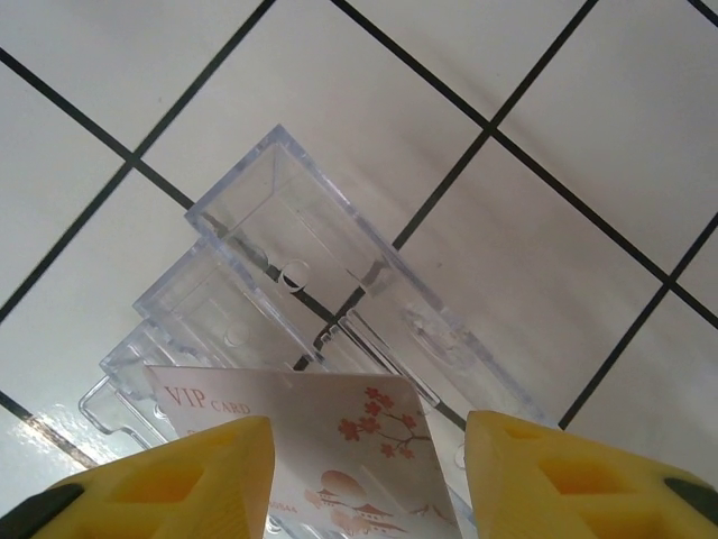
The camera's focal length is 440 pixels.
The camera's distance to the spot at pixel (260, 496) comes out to 8.4 centimeters.
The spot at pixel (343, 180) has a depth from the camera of 17.5 centimeters.
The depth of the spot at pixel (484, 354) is 17.8 centimeters.
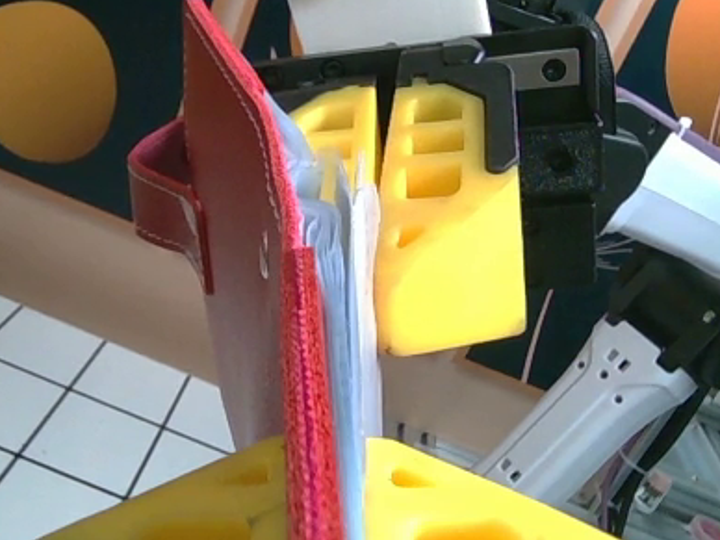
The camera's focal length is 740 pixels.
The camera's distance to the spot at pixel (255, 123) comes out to 10.0 centimeters.
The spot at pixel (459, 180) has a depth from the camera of 14.1 centimeters.
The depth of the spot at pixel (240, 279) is 11.6 centimeters.
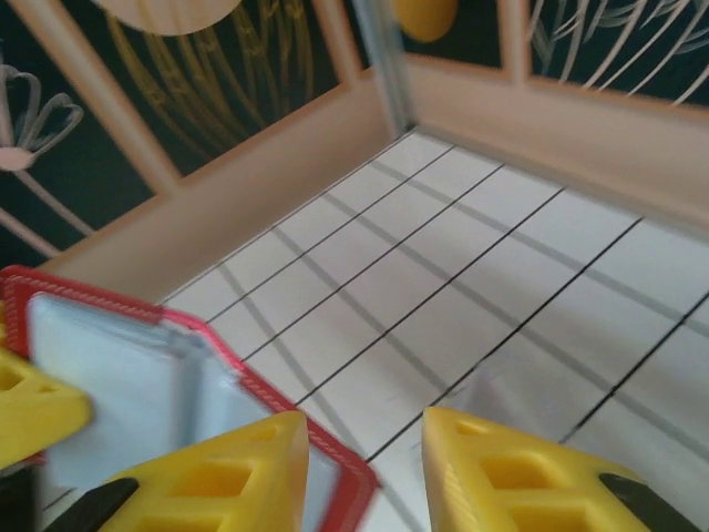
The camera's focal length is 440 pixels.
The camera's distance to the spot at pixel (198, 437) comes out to 16.3 centimeters.
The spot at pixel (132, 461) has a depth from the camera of 18.1 centimeters.
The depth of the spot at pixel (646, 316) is 40.7 centimeters.
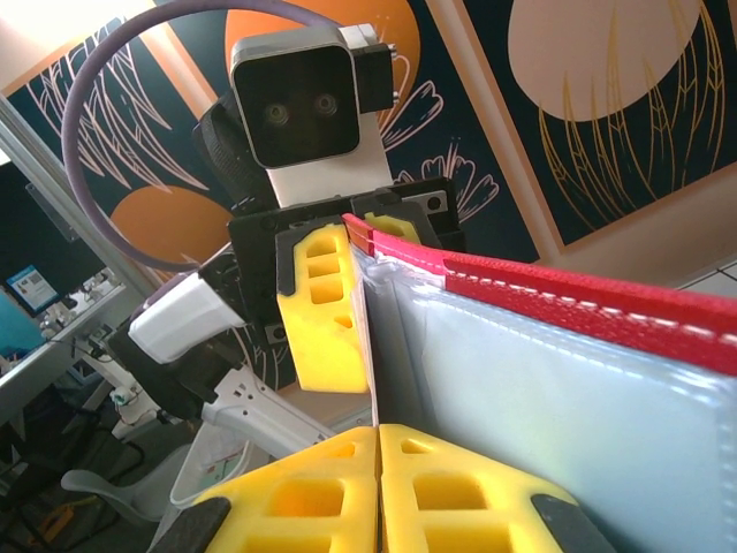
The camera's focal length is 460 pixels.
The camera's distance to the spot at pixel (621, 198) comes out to 71.2 centimeters.
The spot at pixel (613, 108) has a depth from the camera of 65.5 centimeters.
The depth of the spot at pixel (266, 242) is 18.7 centimeters.
